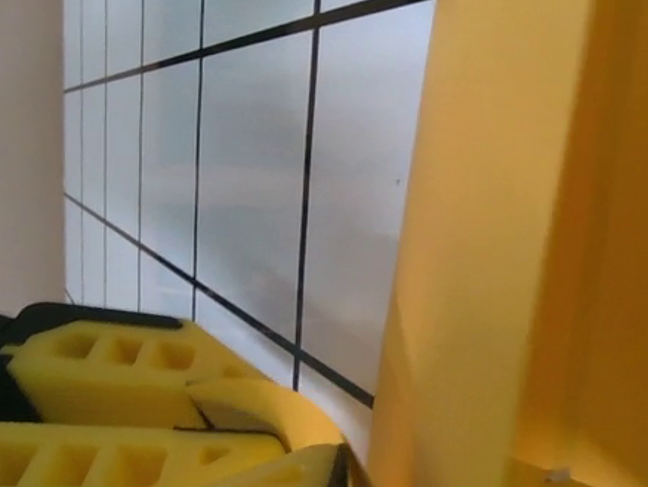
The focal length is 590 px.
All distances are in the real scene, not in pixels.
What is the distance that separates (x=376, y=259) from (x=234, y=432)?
5.4 cm

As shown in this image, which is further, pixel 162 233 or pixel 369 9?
pixel 162 233

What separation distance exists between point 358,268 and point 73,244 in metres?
0.48

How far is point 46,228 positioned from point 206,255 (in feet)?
1.50

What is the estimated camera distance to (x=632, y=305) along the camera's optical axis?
0.287 feet

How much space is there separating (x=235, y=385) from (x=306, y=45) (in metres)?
0.10

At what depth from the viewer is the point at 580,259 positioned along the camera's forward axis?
0.10 m

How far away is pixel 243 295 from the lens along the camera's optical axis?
223 millimetres

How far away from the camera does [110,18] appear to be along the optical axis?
16.03 inches

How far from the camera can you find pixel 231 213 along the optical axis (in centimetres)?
23.0

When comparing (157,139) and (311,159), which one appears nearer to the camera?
(311,159)

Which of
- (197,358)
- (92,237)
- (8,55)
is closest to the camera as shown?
(197,358)

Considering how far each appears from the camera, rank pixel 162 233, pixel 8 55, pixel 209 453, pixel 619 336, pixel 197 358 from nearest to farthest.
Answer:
pixel 619 336 < pixel 209 453 < pixel 197 358 < pixel 162 233 < pixel 8 55

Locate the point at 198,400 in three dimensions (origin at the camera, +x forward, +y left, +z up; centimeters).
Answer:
(13.2, 2.8, -3.5)

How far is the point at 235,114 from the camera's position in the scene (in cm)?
22.3

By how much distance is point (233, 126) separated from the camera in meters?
0.23

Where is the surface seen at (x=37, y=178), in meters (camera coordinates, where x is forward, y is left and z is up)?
(0.632, 0.296, 0.067)

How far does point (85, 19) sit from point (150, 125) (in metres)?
0.22

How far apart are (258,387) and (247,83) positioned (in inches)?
4.79

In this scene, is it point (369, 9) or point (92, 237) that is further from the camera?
point (92, 237)

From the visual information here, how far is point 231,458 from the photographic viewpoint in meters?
0.12

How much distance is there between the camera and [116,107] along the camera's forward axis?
398 mm

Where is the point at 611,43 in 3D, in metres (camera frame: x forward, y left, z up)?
(0.089, -0.046, 0.032)
